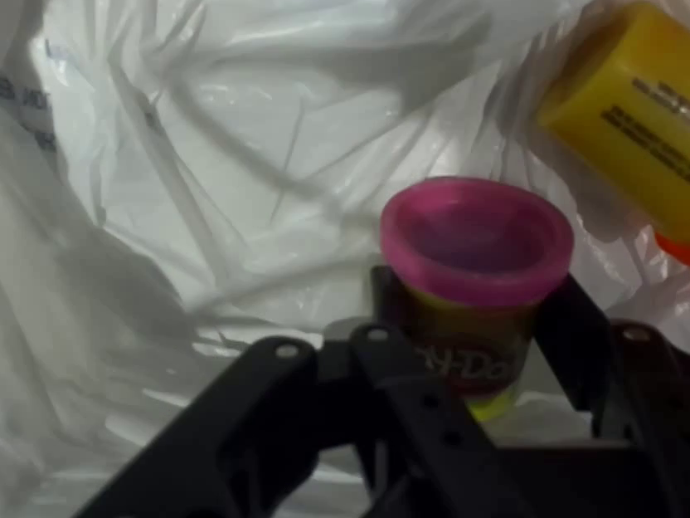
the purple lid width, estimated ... 5 centimeters
